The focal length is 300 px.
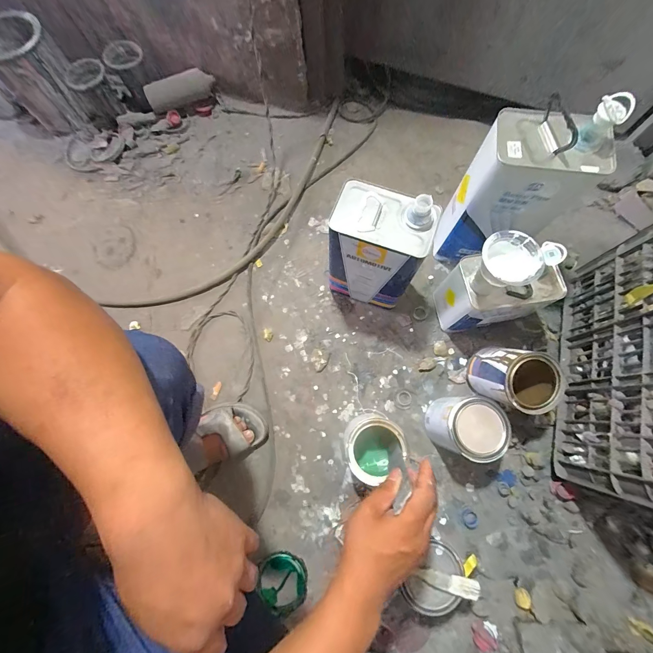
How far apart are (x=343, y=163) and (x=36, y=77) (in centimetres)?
74.8

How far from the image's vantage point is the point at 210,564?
0.674ft

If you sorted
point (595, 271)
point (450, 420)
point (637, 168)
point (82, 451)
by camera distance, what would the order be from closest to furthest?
point (82, 451)
point (450, 420)
point (595, 271)
point (637, 168)

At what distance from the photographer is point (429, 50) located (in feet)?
2.699

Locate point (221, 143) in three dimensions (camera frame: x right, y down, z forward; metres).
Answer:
(-0.291, -0.508, 0.844)

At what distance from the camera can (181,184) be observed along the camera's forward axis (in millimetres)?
814

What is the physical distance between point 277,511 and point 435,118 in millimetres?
1132

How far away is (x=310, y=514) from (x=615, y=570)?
577 millimetres

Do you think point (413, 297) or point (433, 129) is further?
point (433, 129)

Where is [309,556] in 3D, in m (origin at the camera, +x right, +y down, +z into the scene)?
(-0.033, 0.453, 0.600)

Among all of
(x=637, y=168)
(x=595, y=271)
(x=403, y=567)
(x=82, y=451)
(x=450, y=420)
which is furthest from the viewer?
(x=637, y=168)

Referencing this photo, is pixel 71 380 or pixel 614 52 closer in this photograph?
pixel 71 380

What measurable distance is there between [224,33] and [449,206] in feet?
2.146

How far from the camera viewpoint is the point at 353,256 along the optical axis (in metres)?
0.533

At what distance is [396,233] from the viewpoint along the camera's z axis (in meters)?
0.480

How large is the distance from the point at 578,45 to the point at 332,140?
563 mm

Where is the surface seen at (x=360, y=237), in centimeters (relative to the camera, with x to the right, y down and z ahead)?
(5.4, -14.0, 48.0)

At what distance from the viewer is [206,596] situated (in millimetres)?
198

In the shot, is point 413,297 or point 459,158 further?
point 459,158

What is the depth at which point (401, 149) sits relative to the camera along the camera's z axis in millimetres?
845

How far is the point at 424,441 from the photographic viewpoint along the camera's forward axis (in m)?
0.652

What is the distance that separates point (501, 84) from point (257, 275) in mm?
789

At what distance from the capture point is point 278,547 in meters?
0.601
